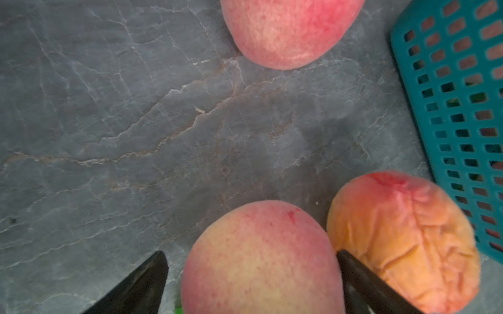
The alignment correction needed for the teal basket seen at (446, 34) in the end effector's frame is 12 cm to the right and 10 cm up.
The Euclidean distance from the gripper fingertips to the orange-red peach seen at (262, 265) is 3 cm.
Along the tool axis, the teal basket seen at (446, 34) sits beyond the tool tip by 7 cm.
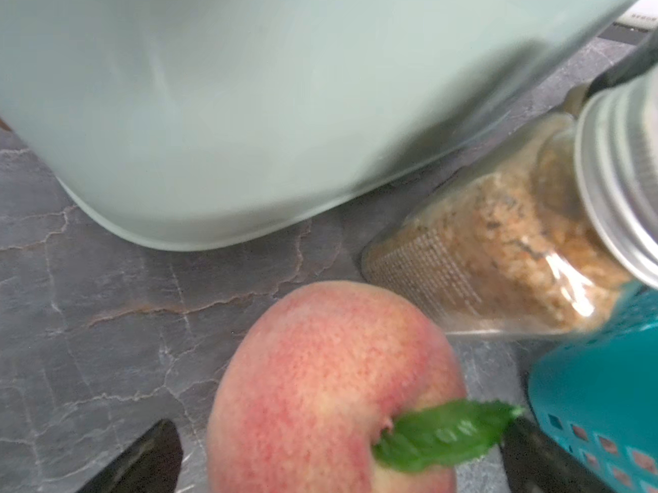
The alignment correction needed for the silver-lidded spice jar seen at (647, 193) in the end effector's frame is 5 cm to the right and 7 cm up.
